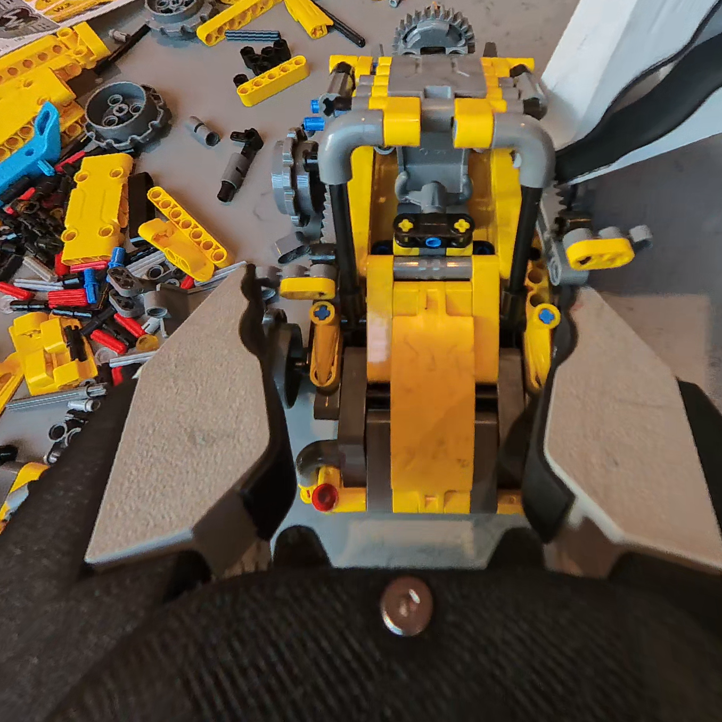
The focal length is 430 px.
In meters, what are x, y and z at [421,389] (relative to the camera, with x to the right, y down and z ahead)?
(0.018, 0.007, 0.122)

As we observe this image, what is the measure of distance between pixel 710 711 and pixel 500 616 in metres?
0.021

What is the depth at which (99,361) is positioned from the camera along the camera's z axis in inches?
7.60

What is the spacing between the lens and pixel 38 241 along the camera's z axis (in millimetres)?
203

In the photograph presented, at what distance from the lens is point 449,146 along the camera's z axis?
126 mm

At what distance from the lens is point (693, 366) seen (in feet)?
0.503

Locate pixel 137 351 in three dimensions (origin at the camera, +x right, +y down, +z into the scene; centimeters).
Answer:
(-9.0, -0.6, 19.1)

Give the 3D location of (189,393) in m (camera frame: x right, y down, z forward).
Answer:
(-0.032, 0.005, 0.090)

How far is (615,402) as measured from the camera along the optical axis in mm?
78

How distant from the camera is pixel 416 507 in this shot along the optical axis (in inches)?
5.06

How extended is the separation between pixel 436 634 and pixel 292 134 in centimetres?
15.6

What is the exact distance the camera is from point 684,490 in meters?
0.064

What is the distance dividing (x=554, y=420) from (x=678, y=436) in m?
0.021

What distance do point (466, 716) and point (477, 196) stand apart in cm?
12.8

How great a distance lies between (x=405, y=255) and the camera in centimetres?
12.5

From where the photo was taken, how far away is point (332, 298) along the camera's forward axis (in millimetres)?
124

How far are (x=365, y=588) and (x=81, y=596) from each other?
36mm

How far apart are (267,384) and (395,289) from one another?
5.2cm
